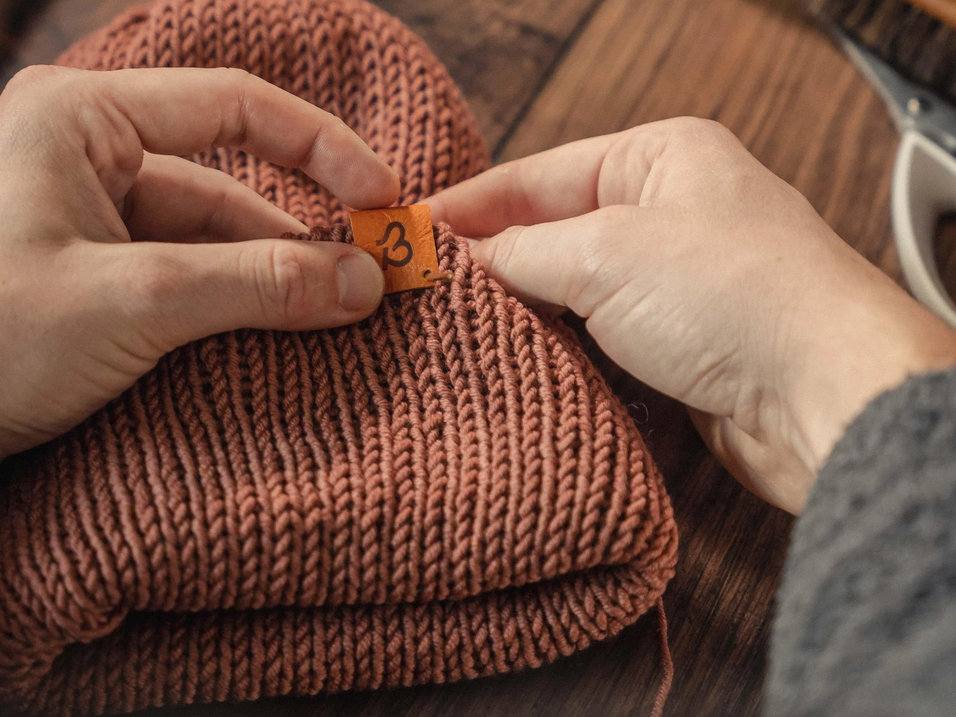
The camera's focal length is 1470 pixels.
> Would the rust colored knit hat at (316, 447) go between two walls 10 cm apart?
no
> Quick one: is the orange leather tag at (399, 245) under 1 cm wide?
no
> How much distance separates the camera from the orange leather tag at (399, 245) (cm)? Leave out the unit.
41.7
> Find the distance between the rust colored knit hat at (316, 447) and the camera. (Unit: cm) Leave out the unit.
40.2
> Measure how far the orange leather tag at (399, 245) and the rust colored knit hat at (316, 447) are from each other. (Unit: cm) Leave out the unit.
6.2
